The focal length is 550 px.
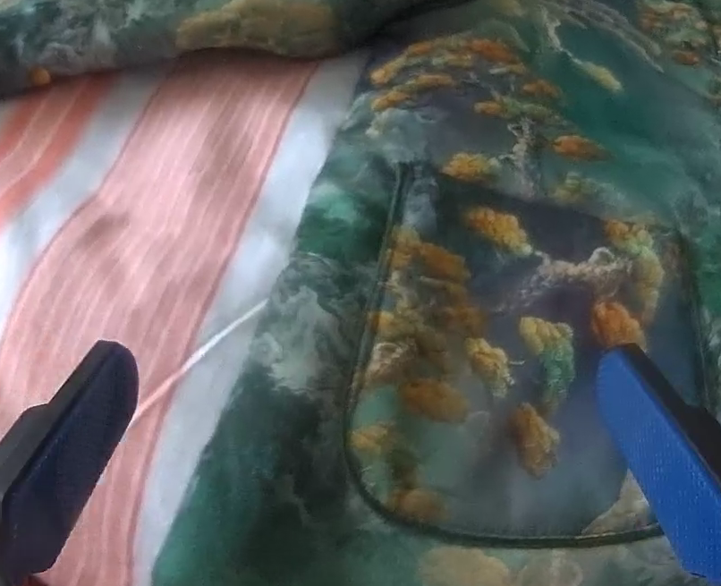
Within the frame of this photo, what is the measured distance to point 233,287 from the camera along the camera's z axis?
0.226m

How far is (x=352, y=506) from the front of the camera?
163mm

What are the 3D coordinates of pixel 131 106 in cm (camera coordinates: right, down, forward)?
(-13.1, -10.1, 28.1)

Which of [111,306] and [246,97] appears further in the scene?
[246,97]

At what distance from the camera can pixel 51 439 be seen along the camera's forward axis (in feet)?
0.260

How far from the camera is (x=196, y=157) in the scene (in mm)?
264

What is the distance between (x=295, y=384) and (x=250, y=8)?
0.212 metres

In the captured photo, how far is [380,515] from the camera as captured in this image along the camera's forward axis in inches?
6.37

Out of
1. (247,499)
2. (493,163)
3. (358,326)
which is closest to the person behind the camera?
(247,499)

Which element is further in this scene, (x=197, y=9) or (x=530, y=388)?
(x=197, y=9)

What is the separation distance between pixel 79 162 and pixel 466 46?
226mm

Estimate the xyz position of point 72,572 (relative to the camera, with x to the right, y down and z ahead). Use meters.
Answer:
(-0.103, 0.108, 0.166)

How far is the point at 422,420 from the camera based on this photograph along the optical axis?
0.585 feet

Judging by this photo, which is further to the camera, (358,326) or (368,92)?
(368,92)

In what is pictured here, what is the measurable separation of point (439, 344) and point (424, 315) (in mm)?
12

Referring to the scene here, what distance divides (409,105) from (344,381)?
145mm

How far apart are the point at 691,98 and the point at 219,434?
0.339 metres

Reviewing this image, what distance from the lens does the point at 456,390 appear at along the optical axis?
0.185m

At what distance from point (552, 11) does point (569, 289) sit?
0.233 meters

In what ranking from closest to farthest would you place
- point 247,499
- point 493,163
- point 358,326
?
point 247,499 → point 358,326 → point 493,163

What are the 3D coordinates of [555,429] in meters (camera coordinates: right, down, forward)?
(0.066, 0.049, 0.181)

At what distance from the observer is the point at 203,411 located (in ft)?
0.649

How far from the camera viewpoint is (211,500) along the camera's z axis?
0.504ft
